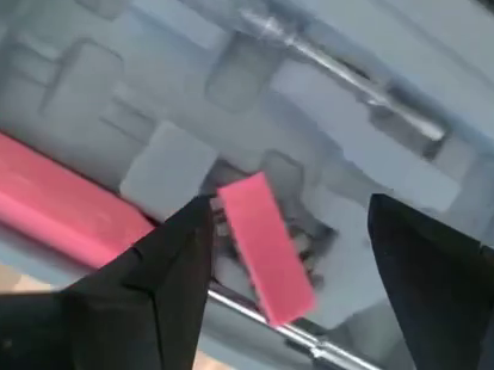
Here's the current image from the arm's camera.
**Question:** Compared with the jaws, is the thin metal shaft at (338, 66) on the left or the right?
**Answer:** right

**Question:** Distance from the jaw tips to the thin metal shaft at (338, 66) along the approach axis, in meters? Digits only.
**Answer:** 0.049

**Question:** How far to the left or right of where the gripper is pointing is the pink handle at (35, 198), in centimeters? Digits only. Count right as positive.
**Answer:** -8.6

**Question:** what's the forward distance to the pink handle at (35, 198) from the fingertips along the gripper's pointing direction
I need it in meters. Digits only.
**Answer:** 0.020

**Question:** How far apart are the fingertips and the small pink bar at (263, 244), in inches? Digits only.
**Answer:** 1.1

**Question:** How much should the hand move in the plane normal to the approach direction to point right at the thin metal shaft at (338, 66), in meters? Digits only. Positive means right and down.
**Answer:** [0.018, -0.037]

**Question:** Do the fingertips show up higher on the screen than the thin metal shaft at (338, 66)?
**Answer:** no

